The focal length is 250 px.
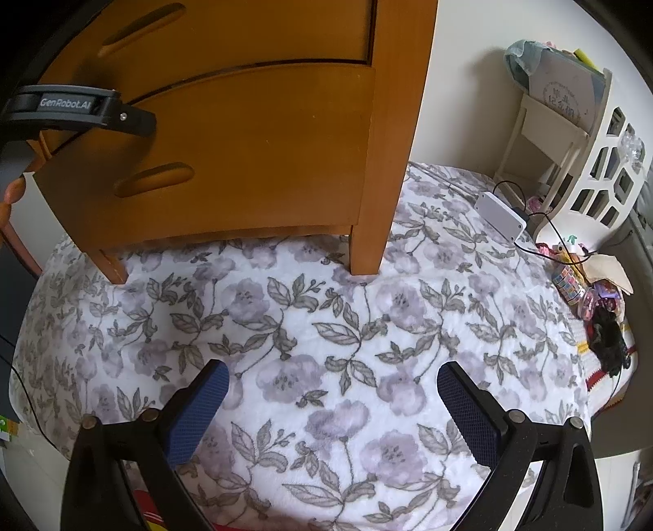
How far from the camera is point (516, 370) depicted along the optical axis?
269 mm

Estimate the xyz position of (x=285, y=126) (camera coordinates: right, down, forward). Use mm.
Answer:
(-36, -126, 164)

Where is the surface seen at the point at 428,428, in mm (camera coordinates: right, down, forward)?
(111, 161, 237)

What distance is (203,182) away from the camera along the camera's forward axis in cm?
19.5

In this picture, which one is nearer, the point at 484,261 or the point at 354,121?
the point at 354,121

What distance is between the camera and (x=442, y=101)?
416 mm

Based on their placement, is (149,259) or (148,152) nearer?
(148,152)

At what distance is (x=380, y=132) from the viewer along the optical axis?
0.591 feet

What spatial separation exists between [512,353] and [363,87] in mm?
371

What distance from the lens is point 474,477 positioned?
0.645 feet

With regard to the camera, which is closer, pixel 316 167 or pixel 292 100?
pixel 292 100

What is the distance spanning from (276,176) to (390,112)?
11.4cm

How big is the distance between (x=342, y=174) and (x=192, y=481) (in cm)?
36.8

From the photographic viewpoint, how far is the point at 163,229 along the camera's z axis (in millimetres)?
233

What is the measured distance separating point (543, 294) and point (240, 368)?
0.51 m

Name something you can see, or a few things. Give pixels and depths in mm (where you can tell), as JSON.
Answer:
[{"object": "black cable", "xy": [537, 254]}, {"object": "white openwork basket", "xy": [604, 163]}, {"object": "chest", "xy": [245, 142], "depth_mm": 170}, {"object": "floral blanket", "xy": [326, 306], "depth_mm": 320}]

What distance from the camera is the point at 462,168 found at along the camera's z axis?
1.844 feet

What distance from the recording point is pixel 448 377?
0.334 feet
